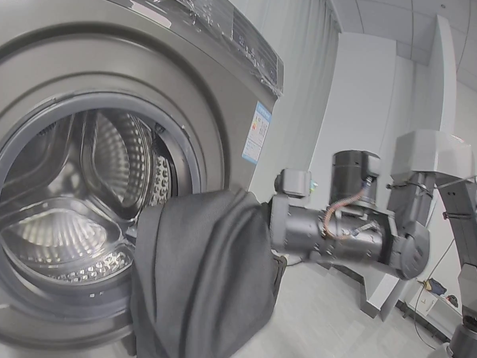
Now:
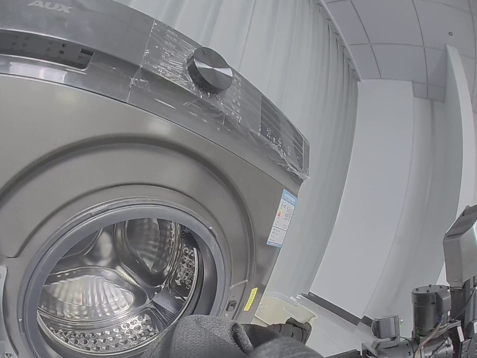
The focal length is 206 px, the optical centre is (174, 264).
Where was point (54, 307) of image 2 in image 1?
[25, 251]
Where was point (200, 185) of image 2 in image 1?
[170, 81]
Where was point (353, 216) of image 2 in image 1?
[327, 162]
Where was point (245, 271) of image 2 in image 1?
[221, 183]
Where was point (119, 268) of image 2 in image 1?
[89, 202]
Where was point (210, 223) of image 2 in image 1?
[183, 123]
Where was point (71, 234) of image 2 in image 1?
[33, 123]
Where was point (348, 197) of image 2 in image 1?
[323, 143]
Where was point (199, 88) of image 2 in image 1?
out of view
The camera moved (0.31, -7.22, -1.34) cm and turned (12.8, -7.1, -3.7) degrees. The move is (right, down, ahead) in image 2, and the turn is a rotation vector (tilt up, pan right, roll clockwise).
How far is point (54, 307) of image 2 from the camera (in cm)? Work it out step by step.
In image 1: (25, 251)
Lens distortion: too large to triangulate
Depth by eye ≈ 50.3 cm
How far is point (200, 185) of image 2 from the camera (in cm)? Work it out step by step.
In image 1: (170, 81)
Lens distortion: too large to triangulate
Depth by eye ≈ 26.4 cm
